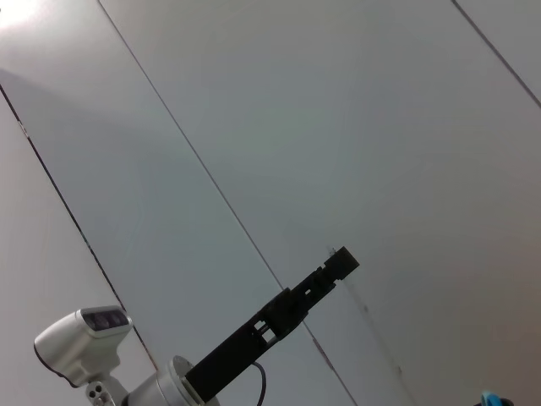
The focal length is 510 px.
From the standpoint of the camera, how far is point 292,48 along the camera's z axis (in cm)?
62.2

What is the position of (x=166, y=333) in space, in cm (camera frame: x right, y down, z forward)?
(-19.8, 23.5, 93.2)

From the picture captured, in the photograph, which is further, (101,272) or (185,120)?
(101,272)

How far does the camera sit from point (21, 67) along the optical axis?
1034mm

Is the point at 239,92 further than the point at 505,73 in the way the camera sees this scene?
Yes

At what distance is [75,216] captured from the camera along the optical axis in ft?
3.419

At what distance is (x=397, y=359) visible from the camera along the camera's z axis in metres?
0.629

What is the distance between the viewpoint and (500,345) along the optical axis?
54.5 cm

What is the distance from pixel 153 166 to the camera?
84.2 cm

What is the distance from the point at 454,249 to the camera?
1.815 ft

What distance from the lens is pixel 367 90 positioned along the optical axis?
575 millimetres

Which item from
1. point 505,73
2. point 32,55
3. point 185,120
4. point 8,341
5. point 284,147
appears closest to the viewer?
point 505,73

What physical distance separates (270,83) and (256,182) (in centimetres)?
13.7

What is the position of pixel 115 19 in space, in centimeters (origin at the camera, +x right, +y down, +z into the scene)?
(-25.4, -29.1, 81.5)

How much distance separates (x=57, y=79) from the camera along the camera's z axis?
3.153 feet

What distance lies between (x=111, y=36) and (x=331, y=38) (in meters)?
0.417

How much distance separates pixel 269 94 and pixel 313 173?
11.8 centimetres

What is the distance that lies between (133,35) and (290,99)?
0.313 metres

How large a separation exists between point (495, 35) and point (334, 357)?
1.436 ft

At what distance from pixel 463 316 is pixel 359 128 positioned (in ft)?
0.779

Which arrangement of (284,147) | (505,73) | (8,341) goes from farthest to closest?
(8,341), (284,147), (505,73)

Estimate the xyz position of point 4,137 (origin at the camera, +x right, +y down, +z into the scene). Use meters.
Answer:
(-0.556, -0.136, 1.057)

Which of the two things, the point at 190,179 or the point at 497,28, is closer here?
the point at 497,28
